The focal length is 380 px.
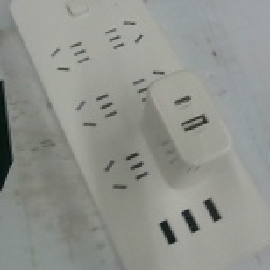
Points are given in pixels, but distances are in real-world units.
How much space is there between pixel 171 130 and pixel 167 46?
0.296ft

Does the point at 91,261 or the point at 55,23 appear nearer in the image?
the point at 91,261

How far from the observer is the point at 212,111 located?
0.18 meters

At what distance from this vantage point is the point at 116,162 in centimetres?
22.2

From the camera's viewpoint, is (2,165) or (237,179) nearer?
(2,165)

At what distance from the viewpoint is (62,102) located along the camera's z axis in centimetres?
23.4

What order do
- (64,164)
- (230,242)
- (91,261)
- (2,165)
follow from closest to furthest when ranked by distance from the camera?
(2,165), (230,242), (91,261), (64,164)

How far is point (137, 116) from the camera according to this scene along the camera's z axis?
0.762 ft

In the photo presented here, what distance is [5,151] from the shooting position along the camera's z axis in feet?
0.37

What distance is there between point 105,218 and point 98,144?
43mm

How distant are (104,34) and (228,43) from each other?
0.10 m

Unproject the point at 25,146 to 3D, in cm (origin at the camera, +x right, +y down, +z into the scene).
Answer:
(-7.4, 0.8, 25.3)

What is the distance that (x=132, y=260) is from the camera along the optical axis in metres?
0.20

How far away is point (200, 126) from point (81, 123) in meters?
0.08

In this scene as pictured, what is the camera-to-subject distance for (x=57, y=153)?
0.25 metres

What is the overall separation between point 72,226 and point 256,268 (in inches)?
4.48

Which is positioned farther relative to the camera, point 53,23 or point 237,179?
point 53,23

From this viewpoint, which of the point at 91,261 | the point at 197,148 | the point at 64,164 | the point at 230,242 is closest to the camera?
the point at 197,148

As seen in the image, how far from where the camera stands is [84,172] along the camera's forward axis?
0.719 feet

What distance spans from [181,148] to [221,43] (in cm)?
14.1

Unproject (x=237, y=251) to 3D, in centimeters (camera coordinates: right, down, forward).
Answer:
(5.4, 6.2, 20.8)

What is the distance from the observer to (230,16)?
0.30m

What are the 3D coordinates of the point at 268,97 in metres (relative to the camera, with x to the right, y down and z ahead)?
(0.094, -0.027, 0.275)
